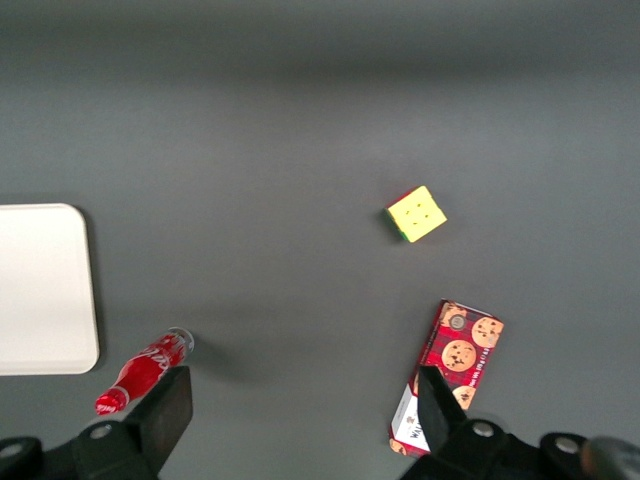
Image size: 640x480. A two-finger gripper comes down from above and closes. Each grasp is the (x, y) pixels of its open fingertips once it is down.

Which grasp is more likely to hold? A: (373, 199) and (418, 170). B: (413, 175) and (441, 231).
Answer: B

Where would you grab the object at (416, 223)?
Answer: [[388, 229], [435, 198]]

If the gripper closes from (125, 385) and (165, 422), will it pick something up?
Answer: No

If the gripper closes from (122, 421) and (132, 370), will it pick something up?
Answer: Yes

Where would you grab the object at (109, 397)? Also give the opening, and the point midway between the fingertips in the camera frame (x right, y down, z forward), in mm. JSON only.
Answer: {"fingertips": [[111, 377], [135, 403]], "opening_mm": 42, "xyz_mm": [-238, 178, 452]}

